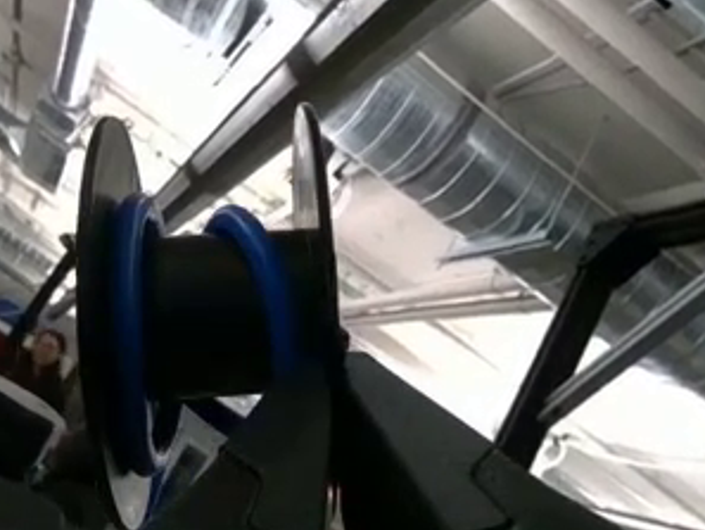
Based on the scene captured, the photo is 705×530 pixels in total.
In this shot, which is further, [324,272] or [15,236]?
[15,236]

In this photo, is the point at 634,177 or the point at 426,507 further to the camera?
the point at 634,177

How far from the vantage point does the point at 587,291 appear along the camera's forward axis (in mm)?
856

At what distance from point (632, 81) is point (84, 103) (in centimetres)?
334.7

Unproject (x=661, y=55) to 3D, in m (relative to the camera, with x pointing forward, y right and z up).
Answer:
(2.381, 0.898, 0.616)

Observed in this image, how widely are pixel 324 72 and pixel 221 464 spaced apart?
198.4 centimetres

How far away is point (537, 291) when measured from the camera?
3.352 metres

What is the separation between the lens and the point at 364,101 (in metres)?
2.787

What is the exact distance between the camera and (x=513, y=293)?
12.475 feet

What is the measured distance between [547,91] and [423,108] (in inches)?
17.71

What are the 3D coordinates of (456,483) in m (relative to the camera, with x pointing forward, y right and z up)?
(0.069, 0.009, -0.019)

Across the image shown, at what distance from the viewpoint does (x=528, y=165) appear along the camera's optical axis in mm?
2967

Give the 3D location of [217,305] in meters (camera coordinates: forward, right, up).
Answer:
(0.119, -0.021, -0.006)

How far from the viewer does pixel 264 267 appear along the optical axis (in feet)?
0.386

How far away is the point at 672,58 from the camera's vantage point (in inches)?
94.08

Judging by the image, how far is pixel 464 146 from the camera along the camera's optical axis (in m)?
2.887

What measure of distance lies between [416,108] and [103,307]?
277.3 centimetres

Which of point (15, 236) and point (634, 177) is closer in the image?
point (634, 177)

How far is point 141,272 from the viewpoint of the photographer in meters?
0.120

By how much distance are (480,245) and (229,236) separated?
10.299 ft

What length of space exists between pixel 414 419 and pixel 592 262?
816 millimetres

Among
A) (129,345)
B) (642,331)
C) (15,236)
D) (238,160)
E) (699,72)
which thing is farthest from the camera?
(15,236)

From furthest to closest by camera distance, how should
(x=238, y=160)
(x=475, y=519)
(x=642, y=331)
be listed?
(x=238, y=160)
(x=642, y=331)
(x=475, y=519)
